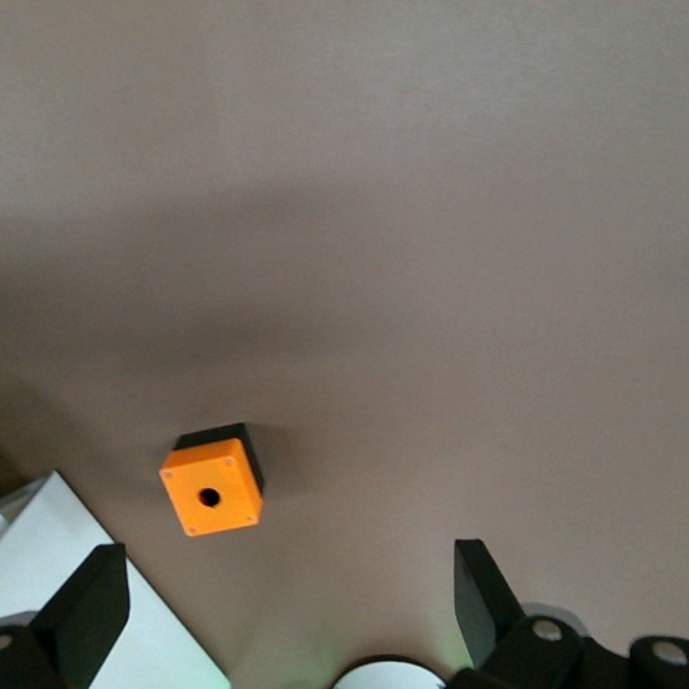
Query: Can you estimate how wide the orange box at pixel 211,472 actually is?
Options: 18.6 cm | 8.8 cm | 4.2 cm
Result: 8.8 cm
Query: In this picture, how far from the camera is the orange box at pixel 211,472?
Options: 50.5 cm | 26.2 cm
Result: 50.5 cm
